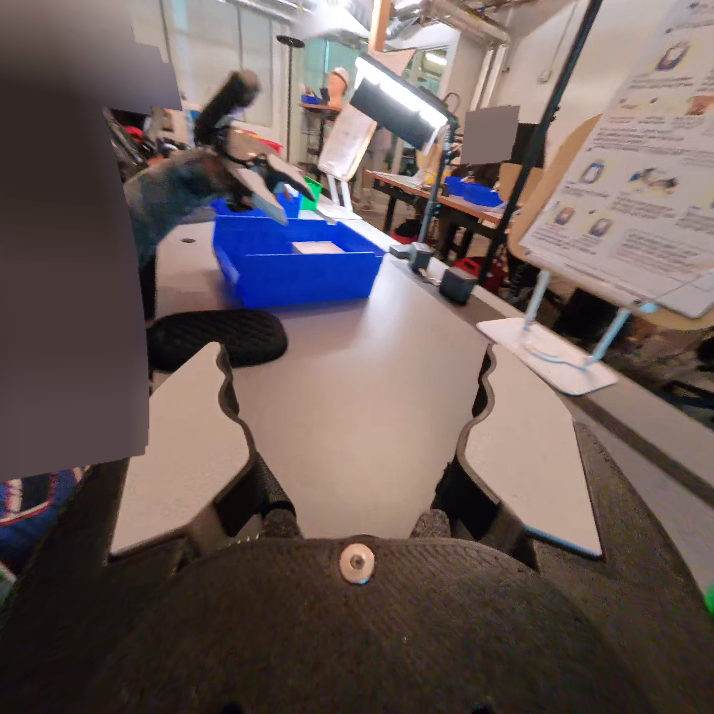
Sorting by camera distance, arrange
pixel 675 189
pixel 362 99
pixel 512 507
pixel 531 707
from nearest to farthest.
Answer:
pixel 531 707, pixel 512 507, pixel 675 189, pixel 362 99

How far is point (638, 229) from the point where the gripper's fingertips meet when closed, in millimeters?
526

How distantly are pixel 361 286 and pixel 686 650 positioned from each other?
1.999 ft

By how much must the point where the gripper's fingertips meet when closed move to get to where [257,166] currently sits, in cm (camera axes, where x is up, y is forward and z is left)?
(28.7, 32.0, 15.4)

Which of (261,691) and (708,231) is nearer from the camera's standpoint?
(261,691)

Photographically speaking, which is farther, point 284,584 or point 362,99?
point 362,99

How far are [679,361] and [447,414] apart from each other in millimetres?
3001

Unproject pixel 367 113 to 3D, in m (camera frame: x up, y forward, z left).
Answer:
(0.667, 0.820, -0.029)

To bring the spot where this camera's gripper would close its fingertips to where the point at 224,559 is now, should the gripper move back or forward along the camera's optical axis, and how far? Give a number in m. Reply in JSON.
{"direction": "back", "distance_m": 0.095}

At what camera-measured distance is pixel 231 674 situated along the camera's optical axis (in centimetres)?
3.9

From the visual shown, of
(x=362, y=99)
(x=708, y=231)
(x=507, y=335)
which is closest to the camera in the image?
(x=708, y=231)

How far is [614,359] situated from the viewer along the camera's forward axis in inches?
83.94

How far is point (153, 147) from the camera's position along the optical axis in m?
1.039

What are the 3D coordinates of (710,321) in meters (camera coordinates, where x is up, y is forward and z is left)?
(0.044, 0.370, -0.436)

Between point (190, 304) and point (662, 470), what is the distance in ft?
2.405

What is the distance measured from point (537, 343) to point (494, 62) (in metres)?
6.307

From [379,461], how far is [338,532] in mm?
86

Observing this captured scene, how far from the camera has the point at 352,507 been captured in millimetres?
284

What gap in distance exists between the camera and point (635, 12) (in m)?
3.214

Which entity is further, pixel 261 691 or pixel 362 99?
pixel 362 99

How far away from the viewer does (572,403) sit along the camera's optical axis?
472 millimetres

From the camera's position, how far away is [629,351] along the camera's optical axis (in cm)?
223.6

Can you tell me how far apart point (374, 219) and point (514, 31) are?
351.5 cm

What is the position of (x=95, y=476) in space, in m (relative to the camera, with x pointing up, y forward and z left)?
(-0.027, 0.067, 0.059)

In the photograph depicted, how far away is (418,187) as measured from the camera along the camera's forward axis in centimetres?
261.0

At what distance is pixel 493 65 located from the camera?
4.658m

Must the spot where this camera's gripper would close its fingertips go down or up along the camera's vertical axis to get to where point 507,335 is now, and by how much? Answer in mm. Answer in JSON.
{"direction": "up", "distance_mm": 35}
